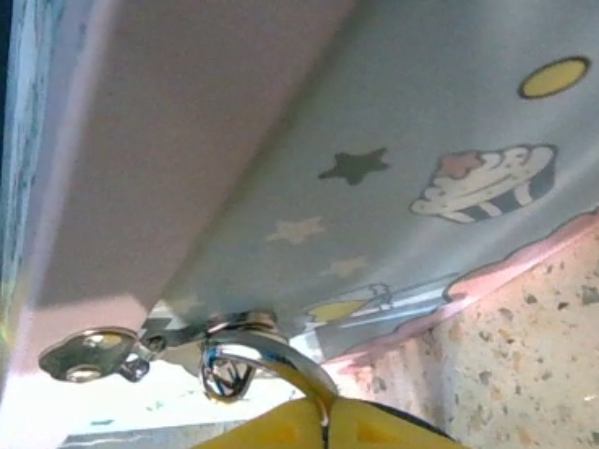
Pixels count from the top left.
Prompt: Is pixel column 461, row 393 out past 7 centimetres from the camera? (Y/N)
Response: Y

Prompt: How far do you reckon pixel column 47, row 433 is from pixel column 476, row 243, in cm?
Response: 9.8 centimetres

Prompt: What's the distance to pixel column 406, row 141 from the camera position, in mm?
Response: 63 millimetres

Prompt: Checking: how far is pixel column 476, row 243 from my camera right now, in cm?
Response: 9.0 centimetres

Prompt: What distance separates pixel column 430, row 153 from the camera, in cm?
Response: 6.6 centimetres

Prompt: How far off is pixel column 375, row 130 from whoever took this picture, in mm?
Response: 61 millimetres

